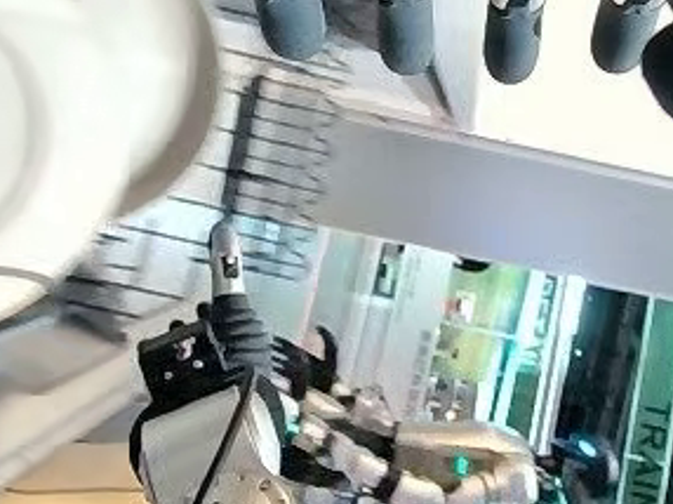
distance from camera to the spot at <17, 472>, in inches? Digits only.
20.9

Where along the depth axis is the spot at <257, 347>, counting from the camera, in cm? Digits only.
44.2

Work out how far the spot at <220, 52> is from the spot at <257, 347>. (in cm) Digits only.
22.2

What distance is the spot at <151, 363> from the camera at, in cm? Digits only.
41.3

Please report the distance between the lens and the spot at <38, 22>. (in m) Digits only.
0.329

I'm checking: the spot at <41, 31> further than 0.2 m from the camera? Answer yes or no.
Yes

